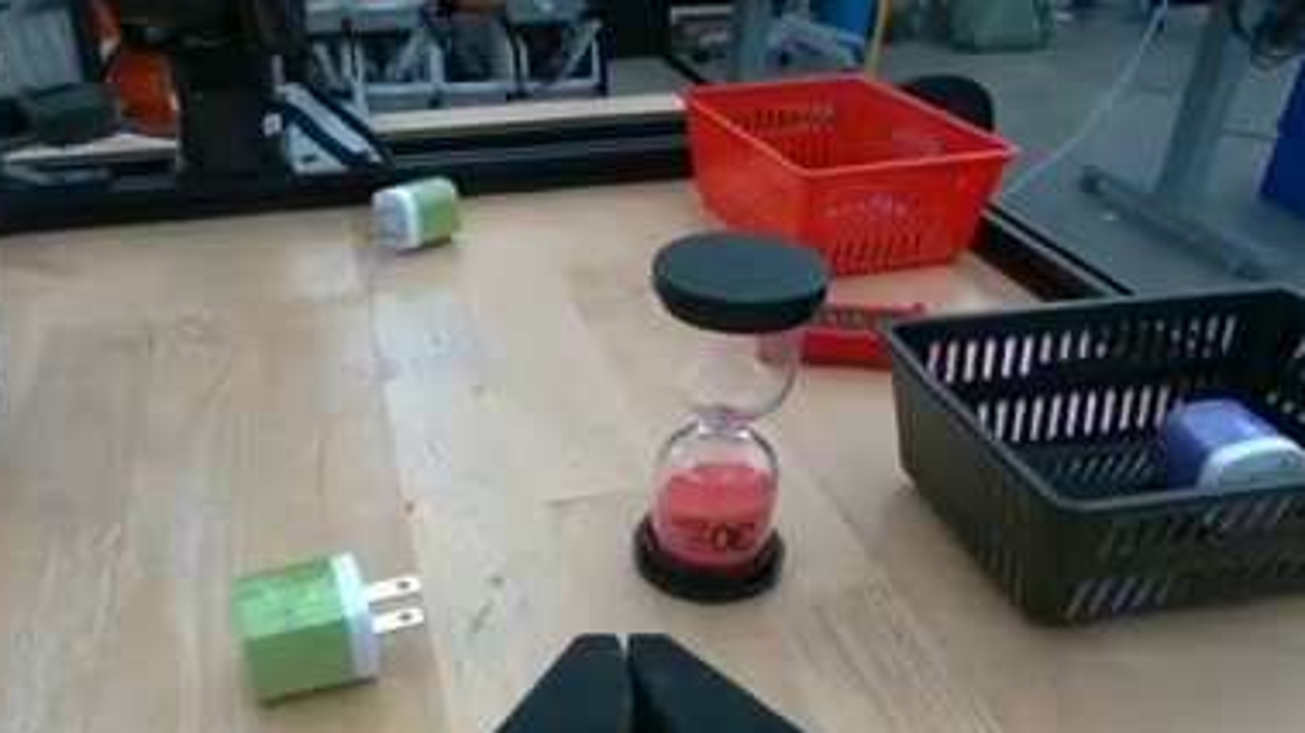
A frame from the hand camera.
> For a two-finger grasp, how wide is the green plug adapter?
3.5 centimetres.
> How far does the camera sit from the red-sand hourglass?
31.1 centimetres.
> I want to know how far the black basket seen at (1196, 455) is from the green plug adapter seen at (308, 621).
27.6 centimetres.
